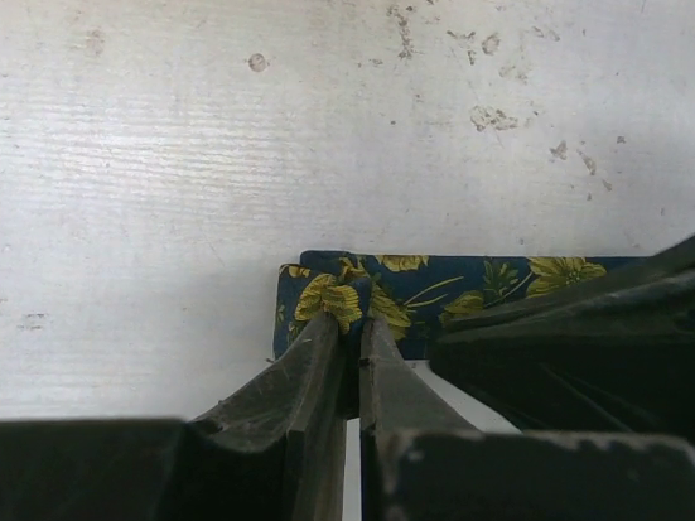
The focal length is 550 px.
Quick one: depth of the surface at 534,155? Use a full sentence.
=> In camera coordinates, the surface at 534,155 has a depth of 23.9 cm.
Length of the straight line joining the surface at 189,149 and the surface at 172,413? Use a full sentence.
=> The direct distance between the surface at 189,149 and the surface at 172,413 works out to 10.1 cm.
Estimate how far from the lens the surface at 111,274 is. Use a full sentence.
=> The surface at 111,274 appears at a camera distance of 20.7 cm.
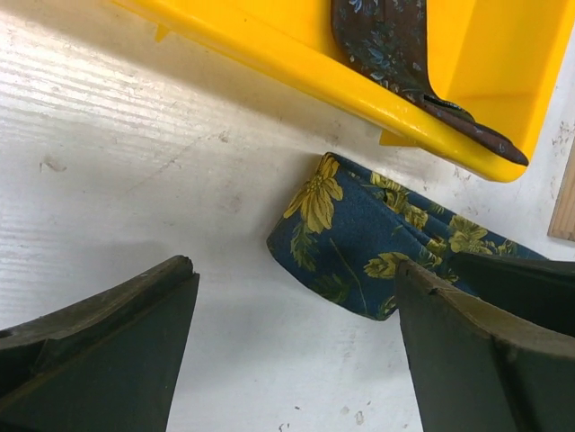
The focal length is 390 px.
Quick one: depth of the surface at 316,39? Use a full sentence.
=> In camera coordinates, the surface at 316,39 has a depth of 19.8 cm.
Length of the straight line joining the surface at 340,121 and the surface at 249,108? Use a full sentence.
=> The direct distance between the surface at 340,121 and the surface at 249,108 works out to 5.5 cm.
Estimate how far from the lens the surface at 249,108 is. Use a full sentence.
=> The surface at 249,108 appears at a camera distance of 19.1 cm.
